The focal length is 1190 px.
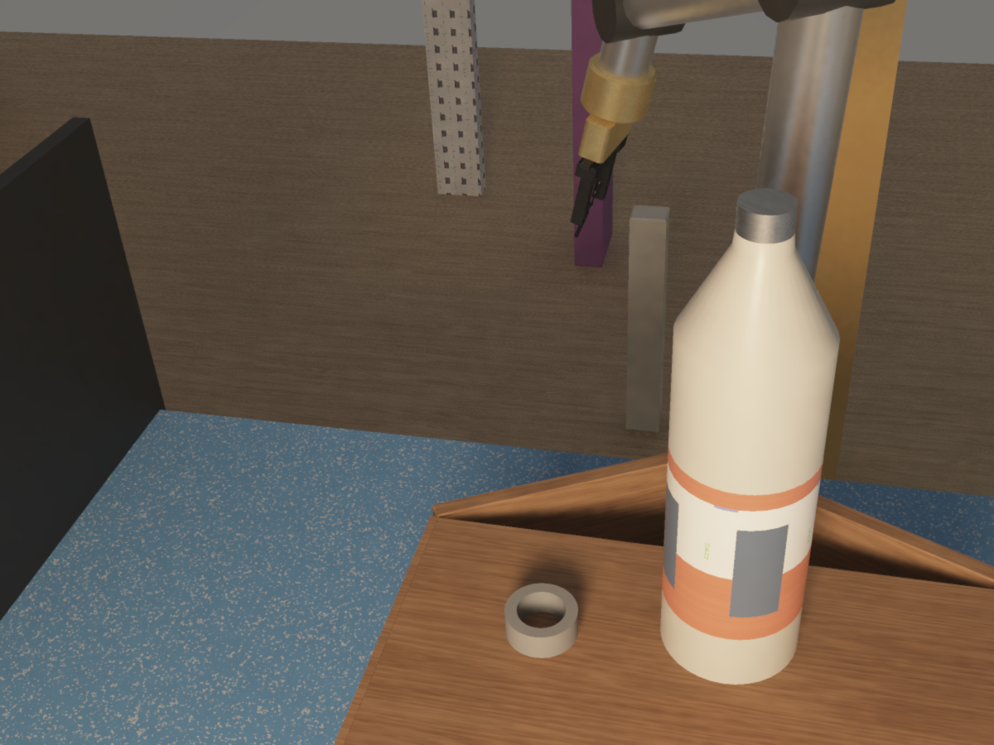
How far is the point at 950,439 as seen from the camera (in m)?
2.818

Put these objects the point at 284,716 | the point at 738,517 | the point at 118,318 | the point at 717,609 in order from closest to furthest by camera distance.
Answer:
the point at 738,517 → the point at 717,609 → the point at 284,716 → the point at 118,318

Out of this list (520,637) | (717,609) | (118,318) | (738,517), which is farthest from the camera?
(118,318)

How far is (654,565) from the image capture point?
826mm

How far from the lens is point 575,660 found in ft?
2.494

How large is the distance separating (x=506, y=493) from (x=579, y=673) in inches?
7.13

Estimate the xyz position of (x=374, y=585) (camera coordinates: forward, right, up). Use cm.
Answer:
(120.9, -12.4, -21.7)

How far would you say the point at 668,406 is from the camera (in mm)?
2978

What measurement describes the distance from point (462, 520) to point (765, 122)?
1.193 feet

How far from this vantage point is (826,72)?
2.592 ft

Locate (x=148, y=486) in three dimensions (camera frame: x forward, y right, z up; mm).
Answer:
(1356, -398, -130)

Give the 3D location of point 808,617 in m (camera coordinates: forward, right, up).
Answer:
(0.780, 0.205, -0.161)

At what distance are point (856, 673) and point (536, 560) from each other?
8.86 inches

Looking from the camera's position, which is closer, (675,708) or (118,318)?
(675,708)

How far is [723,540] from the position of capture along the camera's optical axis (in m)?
0.673

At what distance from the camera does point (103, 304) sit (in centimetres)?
132.9

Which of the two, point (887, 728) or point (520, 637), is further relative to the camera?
point (520, 637)

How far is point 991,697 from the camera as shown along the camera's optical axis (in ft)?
2.364

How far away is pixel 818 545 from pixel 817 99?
1.064ft

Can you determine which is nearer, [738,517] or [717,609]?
[738,517]

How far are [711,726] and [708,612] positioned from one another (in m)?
0.070

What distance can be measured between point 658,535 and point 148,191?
3.536 metres

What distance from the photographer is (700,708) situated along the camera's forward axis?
72.4 centimetres
